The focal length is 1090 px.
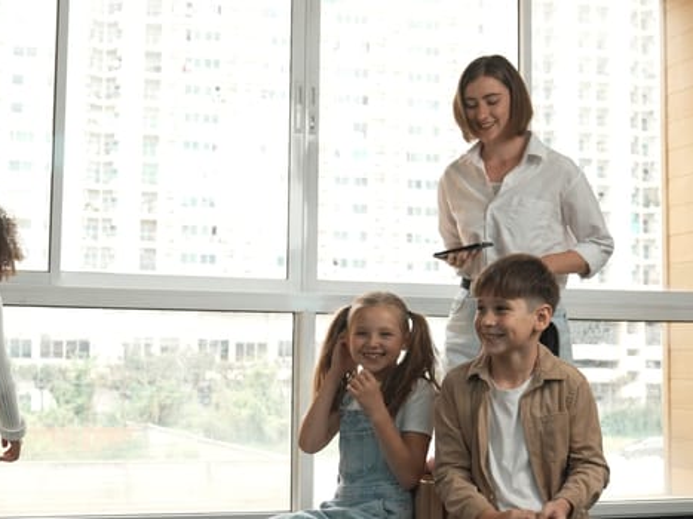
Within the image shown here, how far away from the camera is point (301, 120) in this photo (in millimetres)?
3331

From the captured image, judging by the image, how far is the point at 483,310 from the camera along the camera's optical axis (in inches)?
89.8

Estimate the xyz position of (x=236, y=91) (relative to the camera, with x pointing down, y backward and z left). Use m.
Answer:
(-0.51, -3.31, 0.33)

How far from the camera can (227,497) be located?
3233mm

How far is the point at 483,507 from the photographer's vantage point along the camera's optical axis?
2161 millimetres

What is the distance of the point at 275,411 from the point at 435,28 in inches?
51.7

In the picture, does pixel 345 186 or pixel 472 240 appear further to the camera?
pixel 345 186

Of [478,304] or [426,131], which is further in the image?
[426,131]

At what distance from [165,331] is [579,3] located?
1.74 metres

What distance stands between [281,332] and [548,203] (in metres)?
1.04

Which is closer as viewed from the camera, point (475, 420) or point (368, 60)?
point (475, 420)

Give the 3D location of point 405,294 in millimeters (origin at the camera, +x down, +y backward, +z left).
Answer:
(107, -3379, -183)

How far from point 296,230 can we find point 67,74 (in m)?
0.81

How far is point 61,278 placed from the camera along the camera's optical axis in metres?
3.09

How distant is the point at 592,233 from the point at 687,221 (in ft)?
4.32

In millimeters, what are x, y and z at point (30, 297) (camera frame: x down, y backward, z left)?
(106, -3041, 888)

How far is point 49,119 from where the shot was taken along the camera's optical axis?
3.13 metres

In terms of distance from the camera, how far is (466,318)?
8.41 ft

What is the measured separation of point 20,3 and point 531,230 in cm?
164

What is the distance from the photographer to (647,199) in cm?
372

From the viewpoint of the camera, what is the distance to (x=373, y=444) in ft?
7.94
